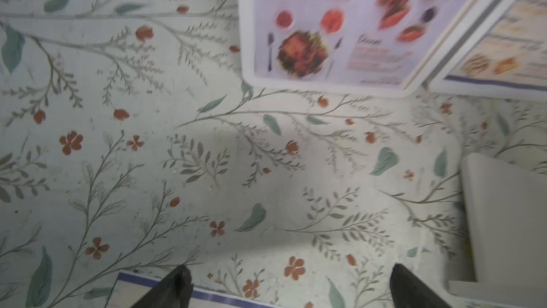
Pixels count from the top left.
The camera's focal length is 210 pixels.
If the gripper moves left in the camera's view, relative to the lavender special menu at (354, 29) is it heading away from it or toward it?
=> away from it
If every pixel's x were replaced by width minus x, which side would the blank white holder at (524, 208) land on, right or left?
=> left
